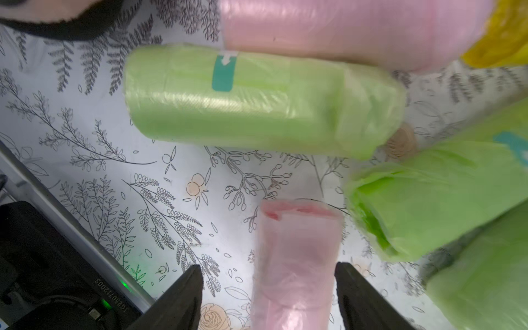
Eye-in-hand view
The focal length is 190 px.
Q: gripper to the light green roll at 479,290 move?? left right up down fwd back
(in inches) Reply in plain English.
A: About 5.4 inches to the right, 1.4 inches down and 0.4 inches forward.
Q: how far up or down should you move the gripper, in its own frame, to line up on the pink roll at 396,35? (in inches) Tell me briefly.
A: It's 4.0 inches up in the gripper's frame.
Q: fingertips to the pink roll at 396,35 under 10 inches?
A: yes
